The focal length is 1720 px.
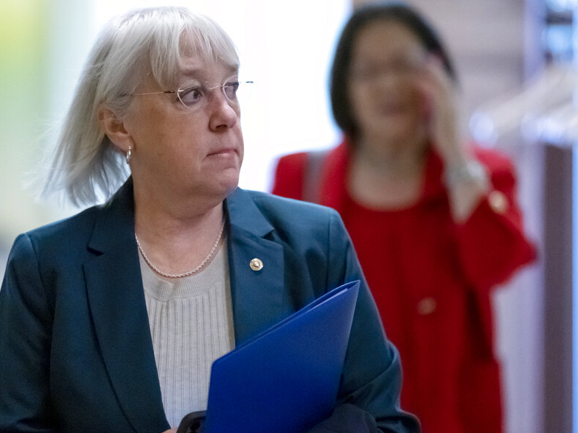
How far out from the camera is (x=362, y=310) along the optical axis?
8.72 feet

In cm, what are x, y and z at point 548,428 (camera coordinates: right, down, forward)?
(107, 88, 712)

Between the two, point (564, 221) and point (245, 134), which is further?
point (564, 221)

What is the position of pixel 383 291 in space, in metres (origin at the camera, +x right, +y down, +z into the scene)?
(0.26, 0.21, 4.70)

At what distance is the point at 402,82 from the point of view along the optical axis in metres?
4.71

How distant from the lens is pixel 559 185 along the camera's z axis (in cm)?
697

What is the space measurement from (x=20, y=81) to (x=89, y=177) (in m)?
5.00

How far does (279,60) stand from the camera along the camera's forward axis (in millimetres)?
6822

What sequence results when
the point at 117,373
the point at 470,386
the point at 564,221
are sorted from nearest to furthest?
the point at 117,373, the point at 470,386, the point at 564,221

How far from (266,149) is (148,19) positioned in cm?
424

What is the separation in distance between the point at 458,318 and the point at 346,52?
0.79 meters

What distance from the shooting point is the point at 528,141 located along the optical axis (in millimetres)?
6667

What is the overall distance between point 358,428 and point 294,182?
2.32 meters

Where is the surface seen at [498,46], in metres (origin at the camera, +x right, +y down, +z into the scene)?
(0.86, -0.70, 7.07)

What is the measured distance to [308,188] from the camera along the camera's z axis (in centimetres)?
474

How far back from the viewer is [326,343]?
7.90 feet

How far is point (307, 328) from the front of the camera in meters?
2.32

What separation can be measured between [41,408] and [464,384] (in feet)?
7.75

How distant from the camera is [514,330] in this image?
7256 mm

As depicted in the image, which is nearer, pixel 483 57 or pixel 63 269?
pixel 63 269

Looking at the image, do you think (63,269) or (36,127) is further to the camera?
(36,127)

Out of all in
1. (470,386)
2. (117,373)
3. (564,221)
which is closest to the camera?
(117,373)

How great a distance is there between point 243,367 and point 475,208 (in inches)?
98.1
